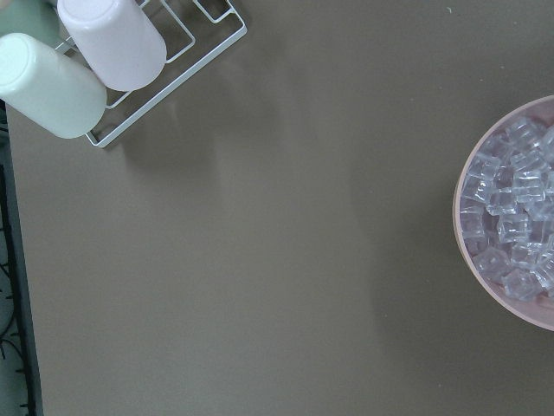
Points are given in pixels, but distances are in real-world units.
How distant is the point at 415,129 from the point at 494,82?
9.6 cm

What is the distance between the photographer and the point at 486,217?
1.224 feet

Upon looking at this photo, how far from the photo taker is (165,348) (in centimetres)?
47.3

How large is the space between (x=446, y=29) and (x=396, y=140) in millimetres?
133

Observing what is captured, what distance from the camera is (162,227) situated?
47.8 centimetres

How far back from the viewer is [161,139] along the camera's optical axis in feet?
1.579

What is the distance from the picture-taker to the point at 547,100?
337mm

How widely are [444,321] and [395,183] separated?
157 millimetres

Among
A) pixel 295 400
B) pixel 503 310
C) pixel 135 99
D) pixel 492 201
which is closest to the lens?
pixel 492 201

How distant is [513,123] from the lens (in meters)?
0.358

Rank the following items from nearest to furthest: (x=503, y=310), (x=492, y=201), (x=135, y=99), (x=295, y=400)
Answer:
(x=492, y=201) → (x=503, y=310) → (x=295, y=400) → (x=135, y=99)

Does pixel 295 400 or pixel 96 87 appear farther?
pixel 295 400

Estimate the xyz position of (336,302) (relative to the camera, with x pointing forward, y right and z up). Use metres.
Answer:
(0.447, 0.065, -0.102)

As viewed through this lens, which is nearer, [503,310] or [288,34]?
[503,310]

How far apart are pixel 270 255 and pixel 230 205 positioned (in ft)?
0.241

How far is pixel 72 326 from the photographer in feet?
1.606

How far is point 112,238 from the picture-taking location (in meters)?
0.486

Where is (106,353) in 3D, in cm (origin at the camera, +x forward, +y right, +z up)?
(48.3, -20.5, -17.1)

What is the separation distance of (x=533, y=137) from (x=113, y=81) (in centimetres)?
38.9

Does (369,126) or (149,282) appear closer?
(369,126)

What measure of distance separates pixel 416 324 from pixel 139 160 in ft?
1.208

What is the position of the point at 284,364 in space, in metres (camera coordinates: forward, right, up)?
(0.453, 0.008, -0.173)

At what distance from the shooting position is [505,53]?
42.9 cm
